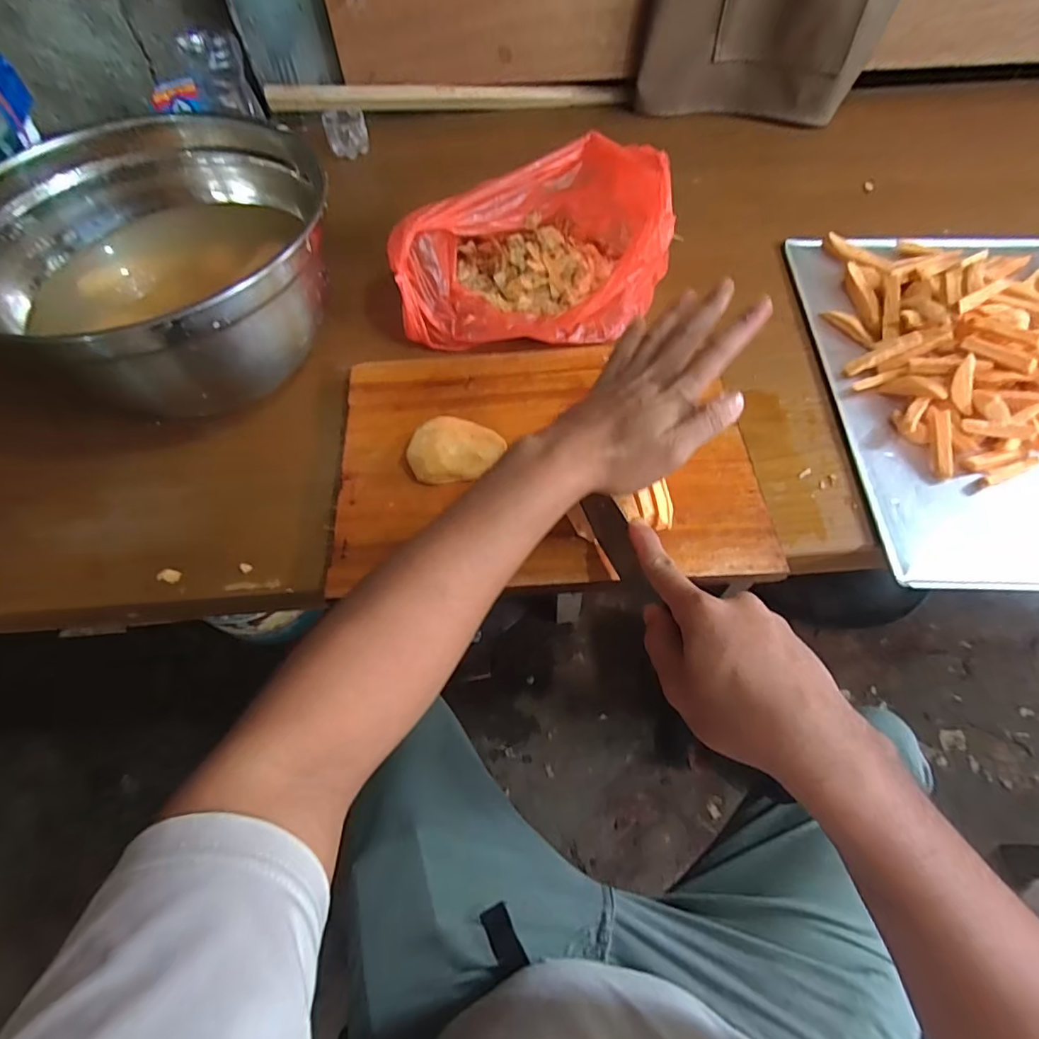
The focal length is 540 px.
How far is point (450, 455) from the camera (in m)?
0.44
